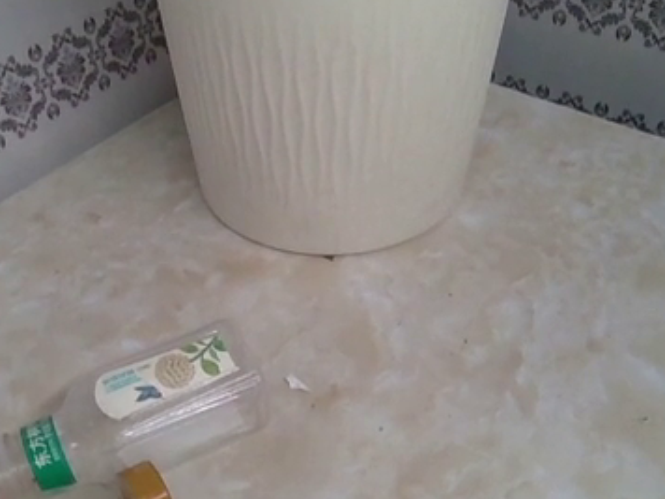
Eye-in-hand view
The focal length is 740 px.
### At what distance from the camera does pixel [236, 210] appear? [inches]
roughly 22 in

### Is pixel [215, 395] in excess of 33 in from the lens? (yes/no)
no

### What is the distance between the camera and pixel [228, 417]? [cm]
roughly 41 cm

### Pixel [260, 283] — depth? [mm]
roughly 528 mm

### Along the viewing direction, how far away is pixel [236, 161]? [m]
roughly 0.51 m

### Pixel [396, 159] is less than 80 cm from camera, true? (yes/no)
yes

